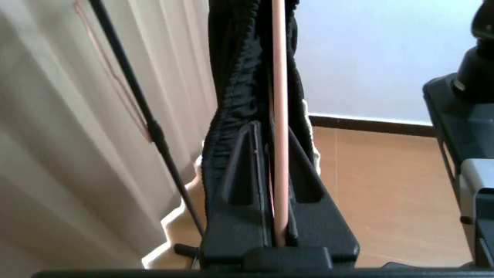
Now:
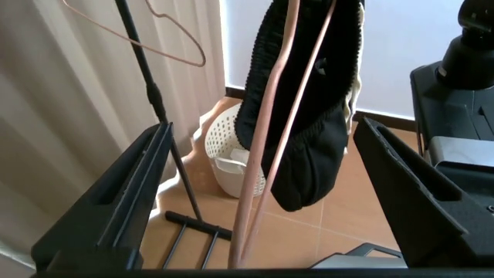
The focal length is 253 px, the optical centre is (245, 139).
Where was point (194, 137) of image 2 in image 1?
[197, 163]
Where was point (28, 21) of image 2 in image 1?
[21, 70]
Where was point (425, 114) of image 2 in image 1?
[449, 132]
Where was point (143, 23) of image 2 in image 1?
[137, 56]
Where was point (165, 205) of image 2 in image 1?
[174, 237]
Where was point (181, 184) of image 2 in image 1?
[187, 213]
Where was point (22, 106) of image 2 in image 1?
[18, 158]
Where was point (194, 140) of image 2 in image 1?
[196, 165]
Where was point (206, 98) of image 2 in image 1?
[206, 122]
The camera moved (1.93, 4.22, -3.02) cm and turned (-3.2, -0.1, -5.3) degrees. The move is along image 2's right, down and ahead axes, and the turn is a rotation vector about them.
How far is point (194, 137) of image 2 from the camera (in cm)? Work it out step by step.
In image 1: (197, 163)
Lens distortion: small
Without the rotation = (197, 163) rotated by (3.2, 0.1, 5.3) degrees = (196, 144)
Shift in y = 144 − 137 = 7 px, too small to triangulate
Estimated depth ≈ 161.7 cm
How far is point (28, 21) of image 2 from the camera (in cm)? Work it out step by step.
In image 1: (21, 70)
Lens distortion: small
Without the rotation = (21, 70) rotated by (3.2, 0.1, 5.3) degrees = (26, 34)
Shift in y = 34 − 21 = 13 px
Pixels from centre = 34 − 139 = -105 px
Depth = (focal length × move down − pixels from centre × move ahead) ÷ shift = (253 × 4.22 − (-105) × (-3.02)) ÷ 13 = (1067.66 − 317.1) ÷ 13 = 750.56 ÷ 13 = 57.7 cm
